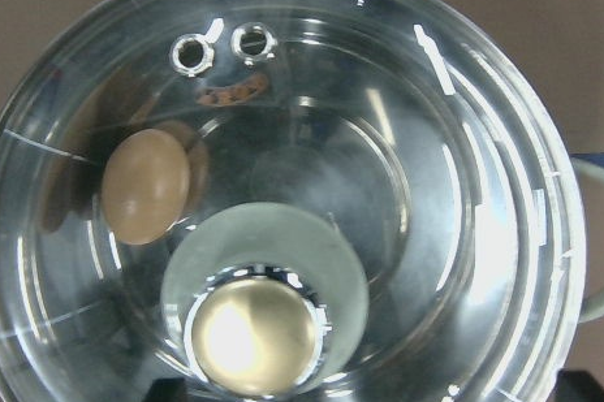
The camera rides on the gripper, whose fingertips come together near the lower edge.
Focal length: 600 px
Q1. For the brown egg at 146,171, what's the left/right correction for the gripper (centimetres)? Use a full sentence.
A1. Taken left-right from the claw, the brown egg at 146,171 is located 9.7cm to the left.

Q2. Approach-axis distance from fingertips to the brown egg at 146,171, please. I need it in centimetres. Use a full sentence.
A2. The along-axis distance from the fingertips to the brown egg at 146,171 works out to 13.6cm.

